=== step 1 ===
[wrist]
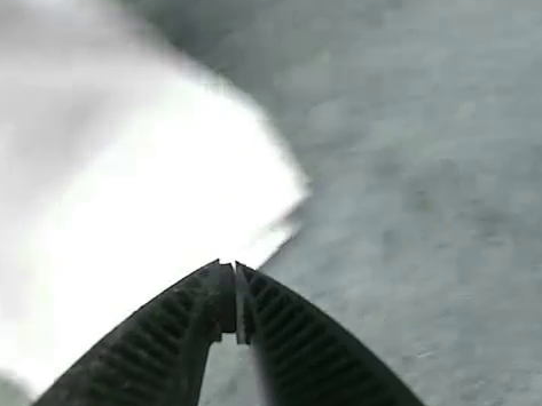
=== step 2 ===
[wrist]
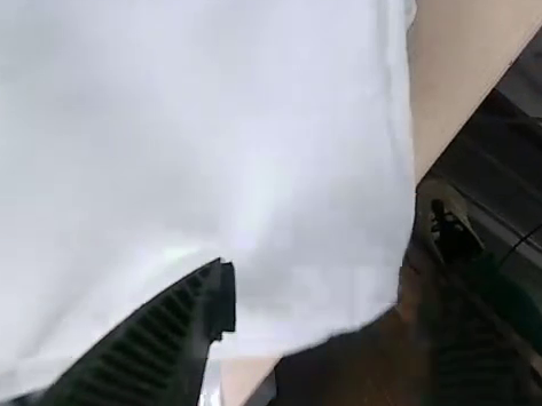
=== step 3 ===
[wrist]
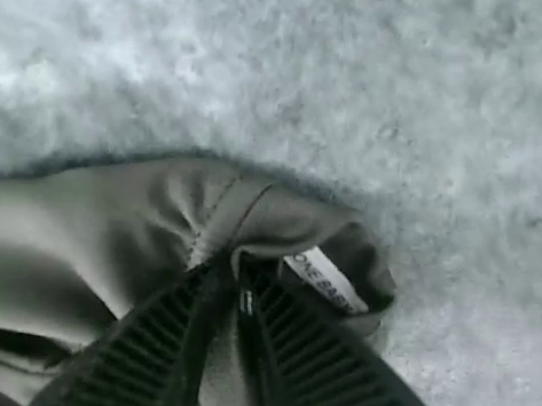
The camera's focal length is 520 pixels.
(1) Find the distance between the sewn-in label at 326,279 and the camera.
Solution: 12.9cm
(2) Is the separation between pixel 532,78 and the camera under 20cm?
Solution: yep
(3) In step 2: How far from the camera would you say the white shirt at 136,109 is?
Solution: 13.5cm
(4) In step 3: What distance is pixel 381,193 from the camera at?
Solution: 12.3cm
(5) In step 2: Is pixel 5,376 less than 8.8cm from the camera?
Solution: nope
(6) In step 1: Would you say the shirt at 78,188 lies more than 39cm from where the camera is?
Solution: nope
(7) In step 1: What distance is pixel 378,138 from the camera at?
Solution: 21.2cm
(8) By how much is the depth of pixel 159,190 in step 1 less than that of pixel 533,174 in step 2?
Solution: 62.4cm
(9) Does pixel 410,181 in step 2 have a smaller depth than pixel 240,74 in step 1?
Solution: yep
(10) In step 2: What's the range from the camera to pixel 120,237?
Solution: 14.5cm
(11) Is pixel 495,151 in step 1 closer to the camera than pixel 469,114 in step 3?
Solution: nope
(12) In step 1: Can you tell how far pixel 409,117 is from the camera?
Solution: 21.0cm
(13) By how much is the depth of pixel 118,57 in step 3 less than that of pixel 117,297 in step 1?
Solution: 12.3cm
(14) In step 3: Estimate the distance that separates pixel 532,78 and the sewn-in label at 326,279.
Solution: 6.3cm
